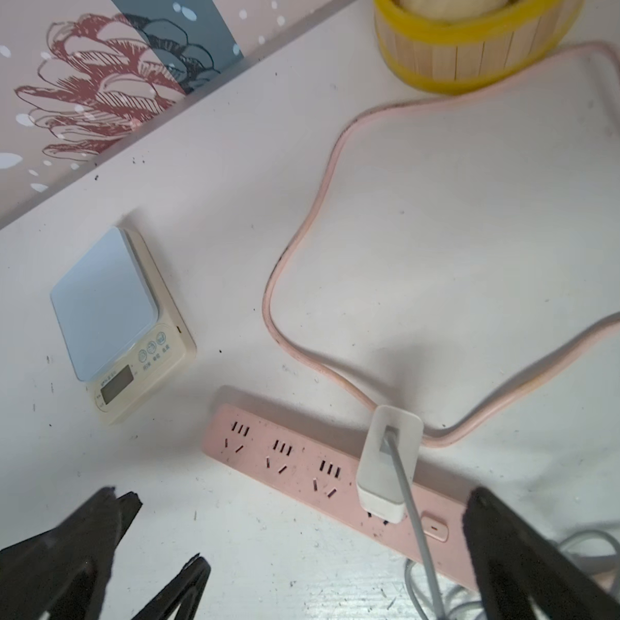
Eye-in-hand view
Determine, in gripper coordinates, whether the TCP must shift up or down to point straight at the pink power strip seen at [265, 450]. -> down
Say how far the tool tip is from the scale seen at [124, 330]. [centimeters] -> approximately 32.5 centimeters
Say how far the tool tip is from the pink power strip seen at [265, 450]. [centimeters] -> approximately 21.6 centimeters
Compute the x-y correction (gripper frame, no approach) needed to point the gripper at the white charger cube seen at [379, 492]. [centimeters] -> right by 5.2 centimeters / down by 9.7 centimeters
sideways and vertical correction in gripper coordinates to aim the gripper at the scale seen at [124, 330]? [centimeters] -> left by 17.7 centimeters / down by 9.7 centimeters
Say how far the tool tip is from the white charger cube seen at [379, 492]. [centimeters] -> approximately 13.4 centimeters
